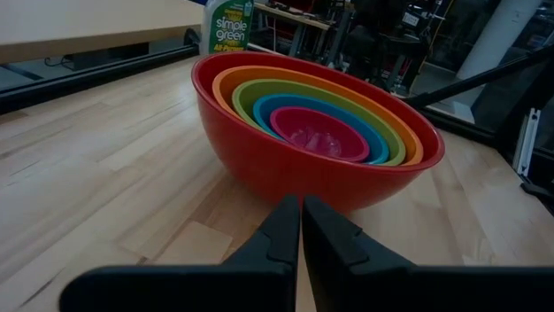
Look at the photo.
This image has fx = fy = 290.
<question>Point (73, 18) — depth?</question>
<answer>54.3 cm.</answer>
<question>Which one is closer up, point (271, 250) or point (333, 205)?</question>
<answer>Point (271, 250).</answer>
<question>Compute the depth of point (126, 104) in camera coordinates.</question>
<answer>40.5 cm.</answer>
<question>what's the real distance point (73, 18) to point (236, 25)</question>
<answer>30.8 cm.</answer>
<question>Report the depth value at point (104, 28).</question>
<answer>53.7 cm.</answer>
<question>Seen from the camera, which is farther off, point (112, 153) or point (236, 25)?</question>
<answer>Point (236, 25).</answer>
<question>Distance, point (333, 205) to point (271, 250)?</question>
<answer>17.9 cm.</answer>
